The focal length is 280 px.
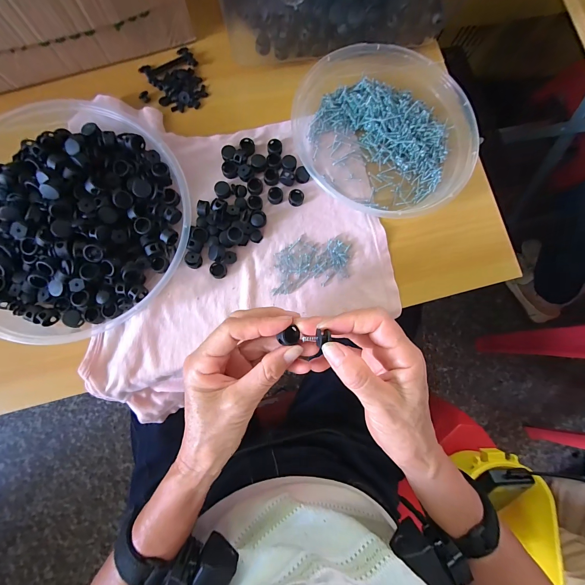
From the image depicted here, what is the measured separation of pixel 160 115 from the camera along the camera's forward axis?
32.5 cm

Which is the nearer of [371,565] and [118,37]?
[371,565]

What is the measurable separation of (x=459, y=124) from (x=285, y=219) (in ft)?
0.752

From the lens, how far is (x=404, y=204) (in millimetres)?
332

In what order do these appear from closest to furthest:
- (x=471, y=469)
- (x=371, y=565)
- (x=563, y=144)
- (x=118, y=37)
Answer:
(x=371, y=565) → (x=118, y=37) → (x=471, y=469) → (x=563, y=144)

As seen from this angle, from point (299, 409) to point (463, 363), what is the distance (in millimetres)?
658

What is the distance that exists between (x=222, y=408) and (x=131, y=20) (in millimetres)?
401

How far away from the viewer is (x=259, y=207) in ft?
1.040

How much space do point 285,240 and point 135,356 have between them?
197 millimetres

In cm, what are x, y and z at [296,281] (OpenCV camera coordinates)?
(0.5, -1.2, 31.1)

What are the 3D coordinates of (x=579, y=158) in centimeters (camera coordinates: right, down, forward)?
(80.5, -37.6, 79.5)

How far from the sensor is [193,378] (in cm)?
20.9

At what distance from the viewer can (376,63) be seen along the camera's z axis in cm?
33.2

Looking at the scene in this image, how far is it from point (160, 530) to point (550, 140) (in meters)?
1.031

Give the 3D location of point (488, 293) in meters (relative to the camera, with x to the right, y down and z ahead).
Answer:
(0.635, 0.003, 0.916)

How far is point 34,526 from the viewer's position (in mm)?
696

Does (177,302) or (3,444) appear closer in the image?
(177,302)

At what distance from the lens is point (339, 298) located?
314 mm

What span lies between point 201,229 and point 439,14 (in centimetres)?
36.6

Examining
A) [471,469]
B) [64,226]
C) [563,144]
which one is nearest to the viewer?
[64,226]

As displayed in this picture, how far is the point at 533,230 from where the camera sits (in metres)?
0.882

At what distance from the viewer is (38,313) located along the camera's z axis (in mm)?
270

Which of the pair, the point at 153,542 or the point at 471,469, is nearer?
the point at 153,542
